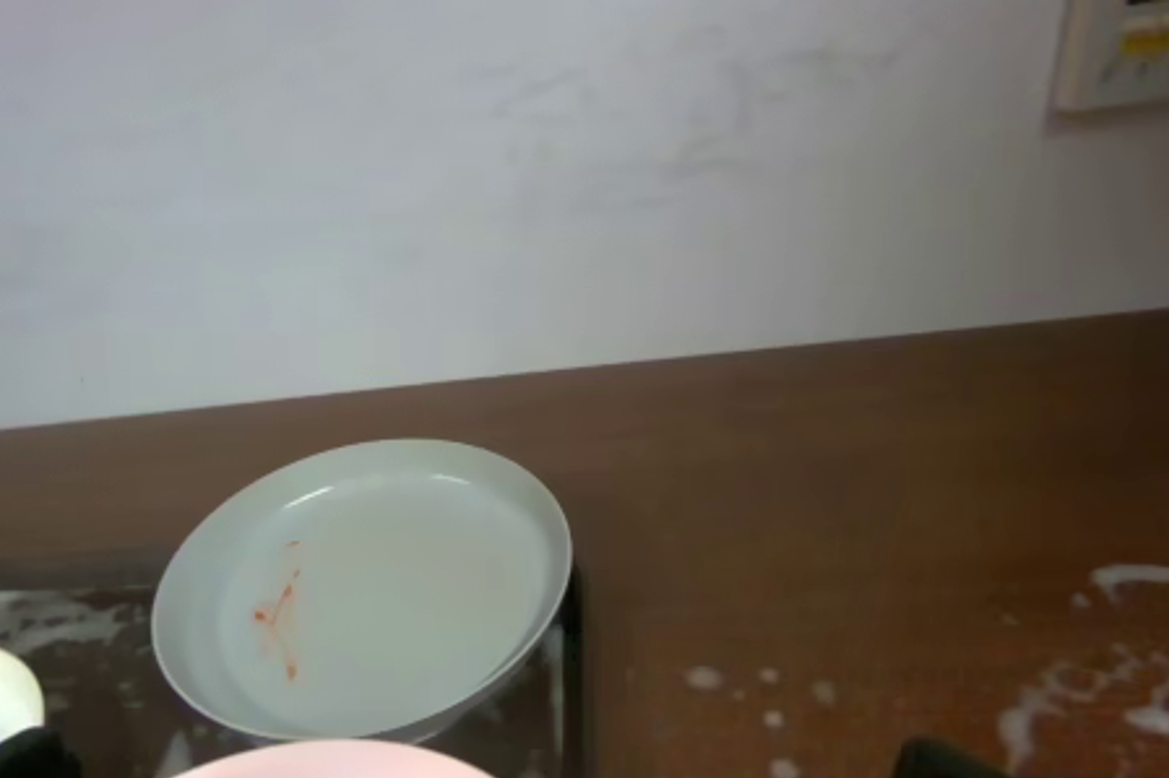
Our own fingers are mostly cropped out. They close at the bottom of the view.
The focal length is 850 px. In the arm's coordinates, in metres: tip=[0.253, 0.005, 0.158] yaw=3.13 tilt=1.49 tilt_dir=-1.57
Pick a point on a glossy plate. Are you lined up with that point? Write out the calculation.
Glossy plate: pixel (365, 584)
Going straight down, the gripper lands: below the picture
Error right in the picture ≈ -0.076 m
Error up in the picture ≈ 0.255 m
Picture right, in the arm's axes = (cos(yaw), sin(yaw)) = (cos(3.13), sin(3.13)) = (-1.000, 0.012)
Picture up, in the arm's axes = (-sin(yaw), cos(yaw)) = (-0.012, -1.000)
Move = error right × picture right + error up × picture up = -0.076 × (-1.000, 0.012) + 0.255 × (-0.012, -1.000) = (0.073, -0.256) m
New position = tip + move = (0.253, 0.005) + (0.073, -0.256) = (0.326, -0.251) m
Length of the move = √(0.073² + (-0.256)²) = 0.266 m
Lined up (within 0.02 m)? 0.266 ≥ 0.02, so no
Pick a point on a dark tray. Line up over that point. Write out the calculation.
Dark tray: pixel (58, 610)
Going straight down, the gripper lands: below the picture
Error right in the picture ≈ -0.243 m
Error up in the picture ≈ 0.274 m
Picture right, in the arm's axes = (cos(yaw), sin(yaw)) = (cos(3.13), sin(3.13)) = (-1.000, 0.012)
Picture up, in the arm's axes = (-sin(yaw), cos(yaw)) = (-0.012, -1.000)
Move = error right × picture right + error up × picture up = -0.243 × (-1.000, 0.012) + 0.274 × (-0.012, -1.000) = (0.240, -0.277) m
New position = tip + move = (0.253, 0.005) + (0.240, -0.277) = (0.493, -0.272) m
Length of the move = √(0.240² + (-0.277)²) = 0.367 m
Lined up before moving (within 0.02 m)? 0.367 ≥ 0.02, so no
